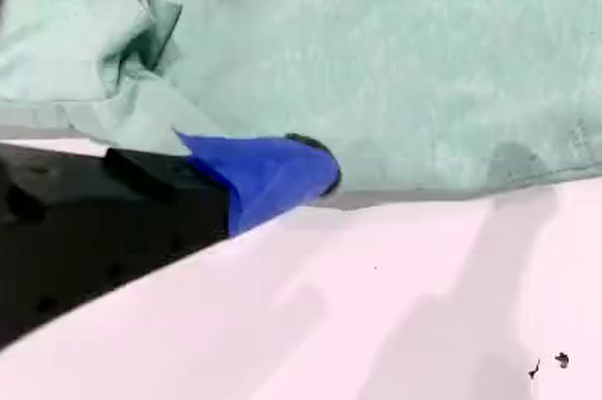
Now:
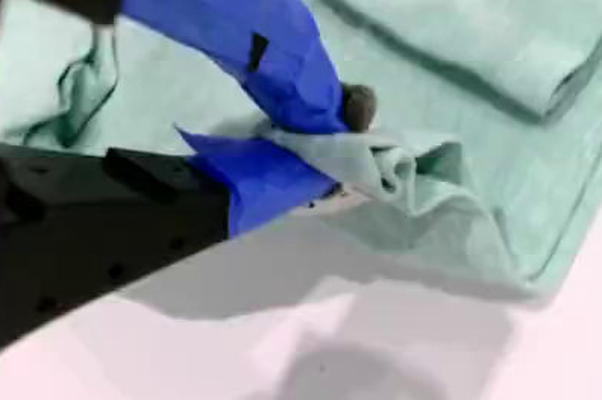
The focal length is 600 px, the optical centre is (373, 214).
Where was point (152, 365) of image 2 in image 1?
[194, 316]
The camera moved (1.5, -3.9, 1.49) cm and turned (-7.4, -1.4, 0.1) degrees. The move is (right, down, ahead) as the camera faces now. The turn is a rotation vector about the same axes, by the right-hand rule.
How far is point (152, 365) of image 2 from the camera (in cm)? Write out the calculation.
Match in image 1: (194, 316)
Lens distortion: small
Corrected for the turn = (194, 316) rotated by (7.4, 1.4, -0.1) degrees = (212, 237)
Shift in y = 237 - 365 = -128 px
Pixels from centre = 237 - 214 = 23 px
Depth = (focal length * move down - pixels from centre * move ahead) / shift = (600 * (-3.9) - 23 * 1.49) / (-128) = (-2340 - 34.27) / (-128) = -2374.27 / (-128) = 18.5 cm
